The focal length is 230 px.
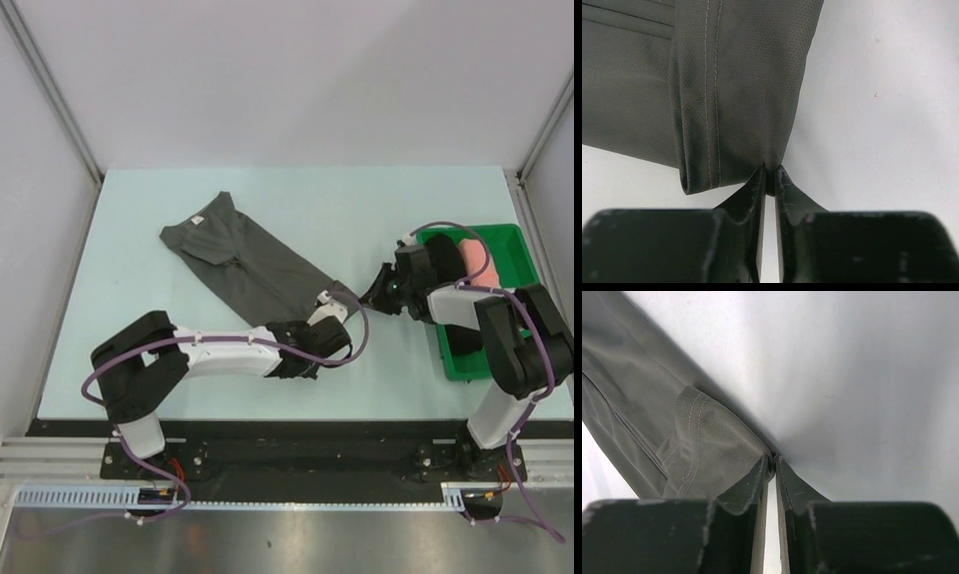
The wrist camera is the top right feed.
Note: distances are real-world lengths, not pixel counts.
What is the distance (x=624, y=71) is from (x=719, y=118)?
6.3 centimetres

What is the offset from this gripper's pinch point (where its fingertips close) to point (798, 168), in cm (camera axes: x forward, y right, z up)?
(0.6, 1.9, 0.1)

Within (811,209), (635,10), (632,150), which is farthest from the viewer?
(632,150)

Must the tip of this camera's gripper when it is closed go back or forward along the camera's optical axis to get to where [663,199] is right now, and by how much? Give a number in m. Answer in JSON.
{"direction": "forward", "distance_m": 0.029}

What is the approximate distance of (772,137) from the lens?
0.141 m

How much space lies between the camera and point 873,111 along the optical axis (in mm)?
138

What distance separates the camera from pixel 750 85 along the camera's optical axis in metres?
0.136

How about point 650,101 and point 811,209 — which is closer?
point 811,209

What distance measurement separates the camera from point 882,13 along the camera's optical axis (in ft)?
0.400

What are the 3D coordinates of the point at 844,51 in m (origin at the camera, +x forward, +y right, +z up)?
(0.130, 0.041, 0.052)

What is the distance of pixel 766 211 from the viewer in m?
0.169

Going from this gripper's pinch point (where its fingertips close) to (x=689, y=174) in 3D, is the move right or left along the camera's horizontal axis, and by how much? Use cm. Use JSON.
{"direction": "left", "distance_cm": 4.9}

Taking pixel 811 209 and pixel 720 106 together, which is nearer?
pixel 811 209

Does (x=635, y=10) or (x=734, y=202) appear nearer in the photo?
(x=734, y=202)

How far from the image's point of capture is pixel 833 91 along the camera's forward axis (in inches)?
5.42

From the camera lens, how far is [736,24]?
12.7 centimetres

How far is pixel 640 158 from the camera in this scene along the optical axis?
150mm

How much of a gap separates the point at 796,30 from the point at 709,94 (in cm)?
6.0

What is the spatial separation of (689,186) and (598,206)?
4.21 inches

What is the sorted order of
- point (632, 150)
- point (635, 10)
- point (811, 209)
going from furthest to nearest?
point (632, 150) > point (635, 10) > point (811, 209)

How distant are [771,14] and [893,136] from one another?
0.329 ft

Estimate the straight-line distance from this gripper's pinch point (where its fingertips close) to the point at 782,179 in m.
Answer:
0.033

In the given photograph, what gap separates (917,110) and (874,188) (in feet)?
0.183

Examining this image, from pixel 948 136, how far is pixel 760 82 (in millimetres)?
117

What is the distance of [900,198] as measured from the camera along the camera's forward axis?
152 mm

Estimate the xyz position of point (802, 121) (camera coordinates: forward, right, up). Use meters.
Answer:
(0.146, 0.019, 0.014)

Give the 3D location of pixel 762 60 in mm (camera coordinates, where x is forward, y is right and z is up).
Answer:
(131, -6, 47)
